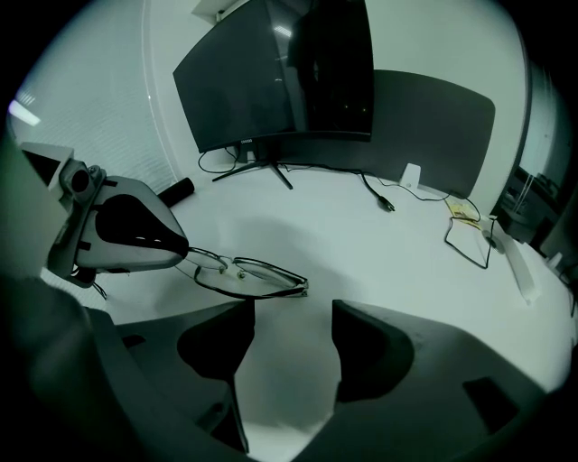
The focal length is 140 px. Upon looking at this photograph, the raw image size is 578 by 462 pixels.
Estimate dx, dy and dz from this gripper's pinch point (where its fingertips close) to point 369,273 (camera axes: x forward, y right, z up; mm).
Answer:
(25, 92, 5)

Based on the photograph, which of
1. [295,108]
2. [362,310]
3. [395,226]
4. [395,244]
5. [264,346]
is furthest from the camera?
[295,108]

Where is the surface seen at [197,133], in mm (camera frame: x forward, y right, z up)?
(383, -350, 358)

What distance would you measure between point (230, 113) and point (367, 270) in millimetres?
460

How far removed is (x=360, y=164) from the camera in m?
0.32

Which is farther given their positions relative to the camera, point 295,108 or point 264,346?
point 295,108

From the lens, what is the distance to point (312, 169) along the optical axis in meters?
0.39

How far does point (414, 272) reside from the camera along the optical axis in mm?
122

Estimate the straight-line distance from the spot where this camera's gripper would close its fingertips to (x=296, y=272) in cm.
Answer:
4.1

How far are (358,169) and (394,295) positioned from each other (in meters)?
0.33

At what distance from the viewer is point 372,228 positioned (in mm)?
182

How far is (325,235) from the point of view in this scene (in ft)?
0.60

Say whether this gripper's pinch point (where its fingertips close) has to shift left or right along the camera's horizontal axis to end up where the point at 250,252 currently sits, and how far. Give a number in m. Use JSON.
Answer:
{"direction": "left", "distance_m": 0.047}

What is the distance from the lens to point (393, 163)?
26.3 centimetres

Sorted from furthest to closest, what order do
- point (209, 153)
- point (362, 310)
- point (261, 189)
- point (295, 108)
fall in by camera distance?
1. point (209, 153)
2. point (261, 189)
3. point (295, 108)
4. point (362, 310)

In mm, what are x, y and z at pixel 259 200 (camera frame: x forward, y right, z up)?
(275, -66, 59)

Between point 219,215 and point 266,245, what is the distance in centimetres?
14.6

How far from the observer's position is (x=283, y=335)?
99 millimetres

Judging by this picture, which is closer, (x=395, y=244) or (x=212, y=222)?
(x=395, y=244)

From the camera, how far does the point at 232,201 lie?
0.29 metres

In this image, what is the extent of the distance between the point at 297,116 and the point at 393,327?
0.34 metres

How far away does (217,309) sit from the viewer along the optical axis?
0.06 m

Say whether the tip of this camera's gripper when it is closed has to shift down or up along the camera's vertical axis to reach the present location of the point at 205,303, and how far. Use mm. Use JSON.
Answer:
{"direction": "down", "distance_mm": 29}

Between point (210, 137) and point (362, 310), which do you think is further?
point (210, 137)

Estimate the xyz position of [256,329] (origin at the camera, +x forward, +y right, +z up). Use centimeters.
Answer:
(10.4, -3.1, -9.0)

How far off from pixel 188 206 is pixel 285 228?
0.30 meters

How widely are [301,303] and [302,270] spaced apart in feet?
0.12
